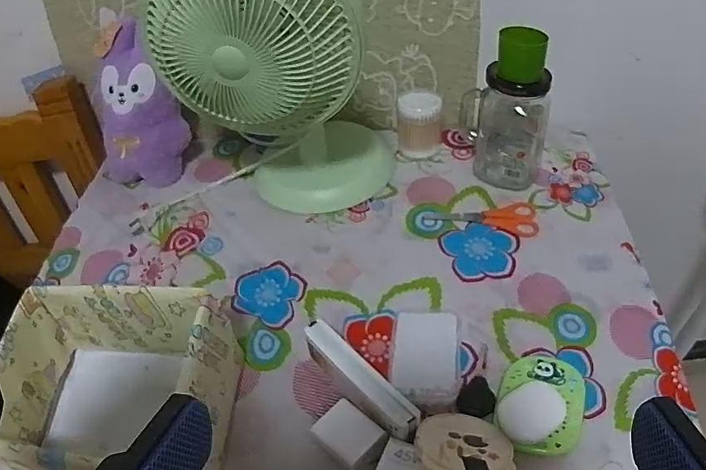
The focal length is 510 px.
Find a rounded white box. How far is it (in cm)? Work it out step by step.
Location: (424, 351)
Opposite edges: (390, 361), (458, 362)
Apparent size = sqrt((458 - 390)**2 + (362 - 361)**2) = 68 px
True size ~ 5.5 cm
Depth = focal length * true size / apparent size = 510 * 5.5 / 68 = 41.2 cm
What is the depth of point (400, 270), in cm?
51.1
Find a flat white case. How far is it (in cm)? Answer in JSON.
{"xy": [359, 379], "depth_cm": 37.7}
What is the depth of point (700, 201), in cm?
81.2
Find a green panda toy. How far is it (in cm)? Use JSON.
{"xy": [540, 404], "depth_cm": 37.7}
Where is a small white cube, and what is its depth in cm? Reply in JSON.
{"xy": [350, 433], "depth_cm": 36.5}
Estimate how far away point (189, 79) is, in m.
0.412
